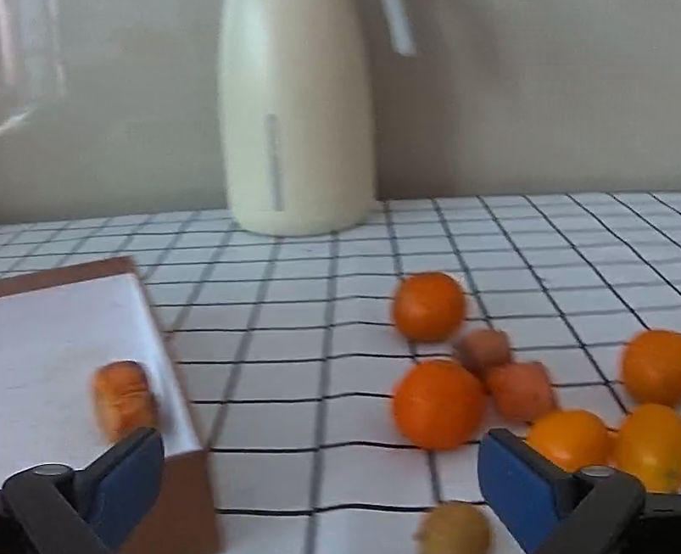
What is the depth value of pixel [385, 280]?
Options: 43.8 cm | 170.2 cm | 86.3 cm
43.8 cm
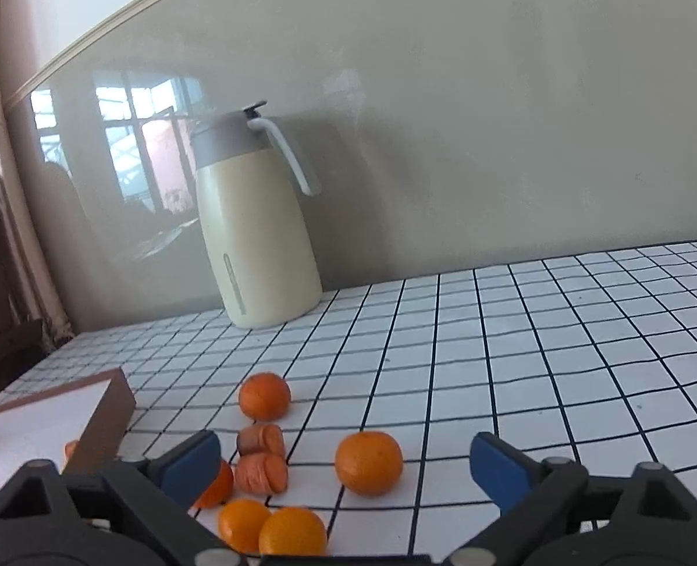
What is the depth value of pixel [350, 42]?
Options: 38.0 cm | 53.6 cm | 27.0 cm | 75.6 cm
53.6 cm
